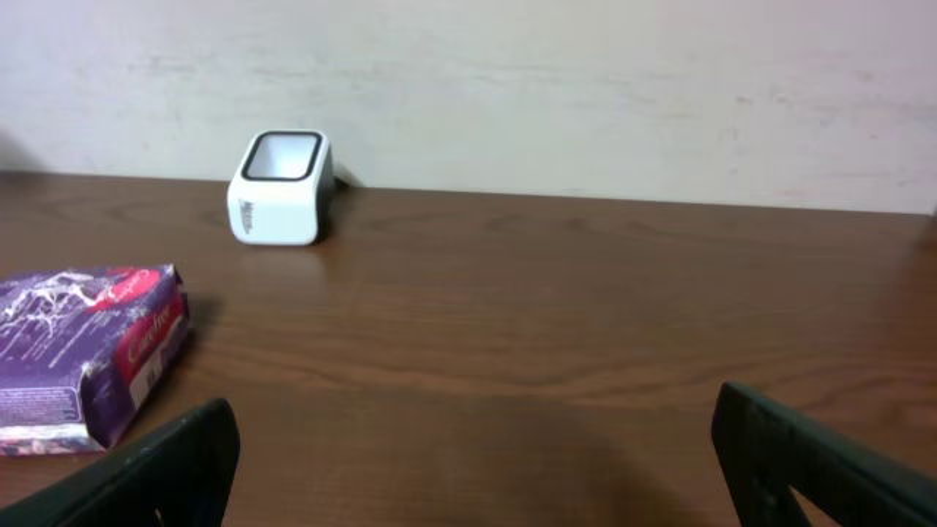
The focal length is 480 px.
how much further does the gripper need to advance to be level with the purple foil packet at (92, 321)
Approx. 6.8 in.

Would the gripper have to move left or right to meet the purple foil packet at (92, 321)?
It's left for the purple foil packet at (92, 321).

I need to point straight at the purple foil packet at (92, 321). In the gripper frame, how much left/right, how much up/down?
Shift 9.0 in to the left and 3.2 in down.

